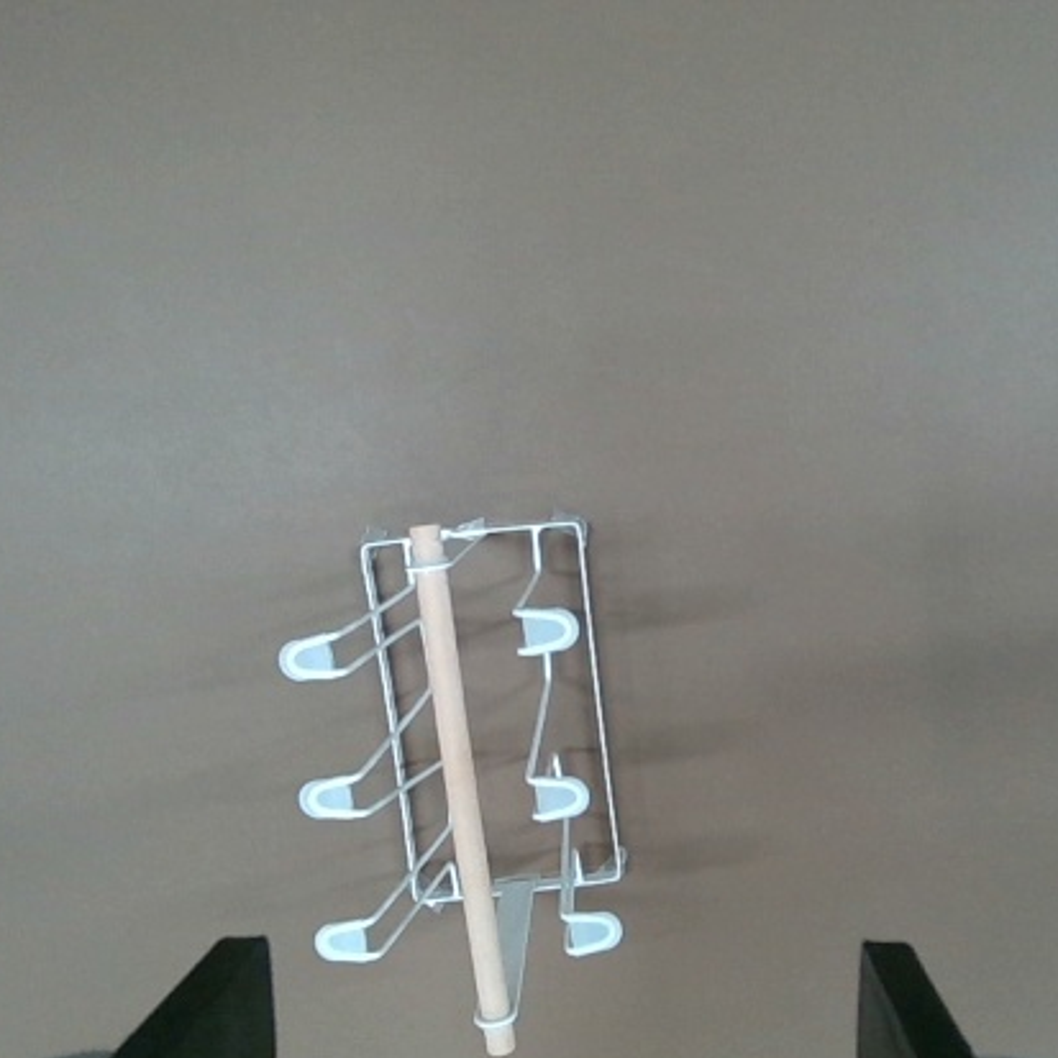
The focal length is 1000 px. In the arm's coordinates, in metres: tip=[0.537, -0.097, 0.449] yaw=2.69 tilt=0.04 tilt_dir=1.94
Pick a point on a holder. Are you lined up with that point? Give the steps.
Holder: pixel (462, 782)
Spot straight below the gripper: (588, 641)
Offset right in the picture ≈ -0.056 m
Offset up in the picture ≈ -0.038 m
Picture right, in the arm's axes = (cos(yaw), sin(yaw)) = (cos(2.69), sin(2.69)) = (-0.900, 0.436)
Picture up, in the arm's axes = (-sin(yaw), cos(yaw)) = (-0.436, -0.900)
Move = offset right × picture right + offset up × picture up = -0.056 × (-0.900, 0.436) + (-0.038) × (-0.436, -0.900) = (0.067, 0.010) m
Target = tip + move = (0.537, -0.097) + (0.067, 0.010) = (0.604, -0.087) m
Distance to move = √(0.067² + 0.010²) = 0.068 m
Lined up (within 0.02 m)? 0.068 ≥ 0.02, so no
